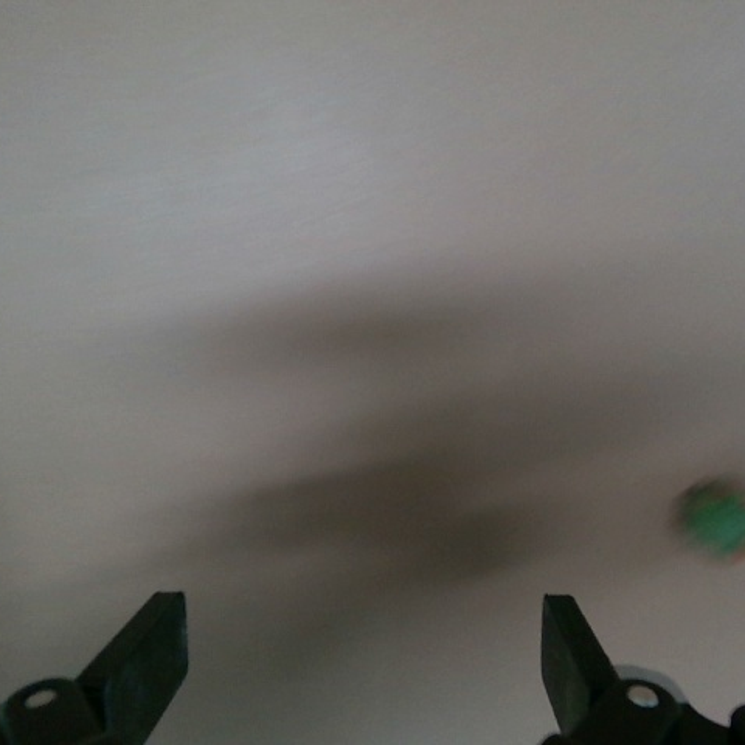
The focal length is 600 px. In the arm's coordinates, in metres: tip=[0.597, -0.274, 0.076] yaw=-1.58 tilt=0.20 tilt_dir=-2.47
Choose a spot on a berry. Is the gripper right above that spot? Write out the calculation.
Berry: at (720, 519)
Spot straight below the gripper: (352, 487)
Offset right in the picture ~ 0.153 m
Offset up in the picture ~ -0.021 m
Picture right, in the arm's axes = (cos(yaw), sin(yaw)) = (cos(-1.58), sin(-1.58)) = (-0.009, -1.000)
Picture up, in the arm's axes = (-sin(yaw), cos(yaw)) = (1.000, -0.009)
Move = offset right * picture right + offset up * picture up = 0.153 * (-0.009, -1.000) + (-0.021) * (1.000, -0.009) = (-0.022, -0.153) m
Target = tip + move = (0.597, -0.274) + (-0.022, -0.153) = (0.575, -0.427) m
Length of the move = sqrt((-0.022)**2 + (-0.153)**2) = 0.155 m
Lined up (within 0.02 m)? 0.155 >= 0.02, so no
